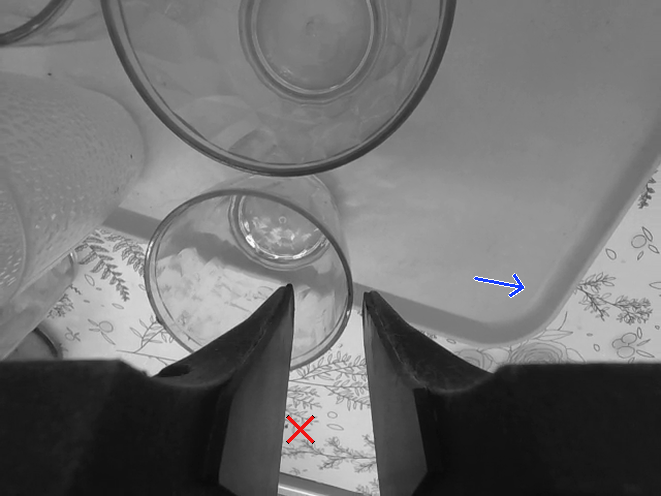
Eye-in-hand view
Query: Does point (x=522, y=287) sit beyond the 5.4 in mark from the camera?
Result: Yes.
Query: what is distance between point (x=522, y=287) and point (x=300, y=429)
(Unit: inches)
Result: 6.8 in.
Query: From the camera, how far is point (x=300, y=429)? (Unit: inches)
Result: 11.0 in.
